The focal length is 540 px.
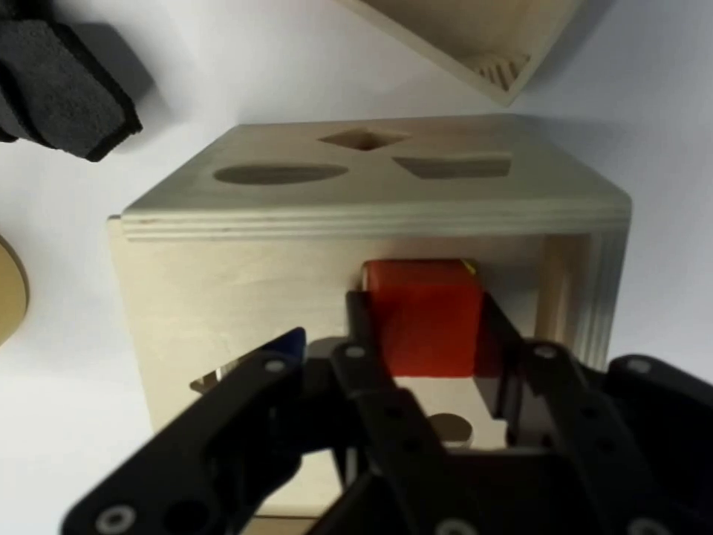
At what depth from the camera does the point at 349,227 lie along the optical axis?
0.498 ft

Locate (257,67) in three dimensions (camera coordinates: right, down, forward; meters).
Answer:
(-0.049, -0.099, 0.268)

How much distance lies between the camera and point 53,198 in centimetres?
29.8

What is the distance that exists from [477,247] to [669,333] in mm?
212

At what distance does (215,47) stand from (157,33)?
0.03m

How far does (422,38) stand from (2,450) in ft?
1.31

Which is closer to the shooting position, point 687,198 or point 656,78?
point 656,78

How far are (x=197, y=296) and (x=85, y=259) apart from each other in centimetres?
17.6

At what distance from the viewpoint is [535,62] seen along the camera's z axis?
21.0 centimetres

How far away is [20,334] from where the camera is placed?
1.108 ft

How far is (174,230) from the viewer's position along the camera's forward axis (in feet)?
0.52

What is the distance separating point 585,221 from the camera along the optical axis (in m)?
0.15

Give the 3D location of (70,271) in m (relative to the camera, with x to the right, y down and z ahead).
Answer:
(-0.173, 0.002, 0.318)

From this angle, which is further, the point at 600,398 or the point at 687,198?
the point at 687,198

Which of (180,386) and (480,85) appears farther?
(480,85)

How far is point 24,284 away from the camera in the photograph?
1.055 ft

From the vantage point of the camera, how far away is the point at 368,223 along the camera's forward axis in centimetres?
15.1

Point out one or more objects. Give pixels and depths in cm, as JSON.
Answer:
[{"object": "orange block", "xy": [425, 327], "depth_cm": 15.7}]
